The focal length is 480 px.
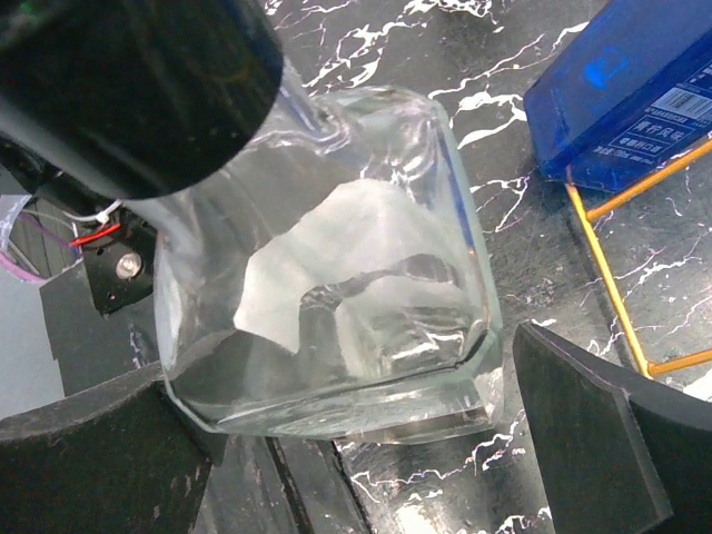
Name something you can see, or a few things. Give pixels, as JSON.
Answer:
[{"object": "squat square bottle", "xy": [336, 279]}, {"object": "clear bottle", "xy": [358, 256]}]

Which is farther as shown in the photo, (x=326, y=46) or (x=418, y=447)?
(x=326, y=46)

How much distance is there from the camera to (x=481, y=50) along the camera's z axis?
1.110ft

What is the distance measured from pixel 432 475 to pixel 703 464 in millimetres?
207

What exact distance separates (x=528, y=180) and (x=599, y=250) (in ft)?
0.222

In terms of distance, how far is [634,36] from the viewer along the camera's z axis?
0.201m

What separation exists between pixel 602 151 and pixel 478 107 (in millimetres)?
110

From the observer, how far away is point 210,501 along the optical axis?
28.1 centimetres

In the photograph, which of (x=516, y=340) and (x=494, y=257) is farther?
(x=494, y=257)

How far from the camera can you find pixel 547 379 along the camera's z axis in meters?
0.116

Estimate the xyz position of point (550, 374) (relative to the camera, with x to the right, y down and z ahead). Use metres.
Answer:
(0.048, 0.026, 0.115)

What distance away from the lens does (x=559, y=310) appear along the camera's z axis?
10.18 inches

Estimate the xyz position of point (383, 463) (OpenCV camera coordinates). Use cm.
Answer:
(1.5, 10.6, 25.8)

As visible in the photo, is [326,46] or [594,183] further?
[326,46]

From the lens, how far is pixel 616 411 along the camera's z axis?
0.081 meters

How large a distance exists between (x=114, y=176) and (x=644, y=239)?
0.276 metres

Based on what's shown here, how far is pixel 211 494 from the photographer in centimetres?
28.2

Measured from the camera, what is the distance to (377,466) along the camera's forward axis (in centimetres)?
25.8
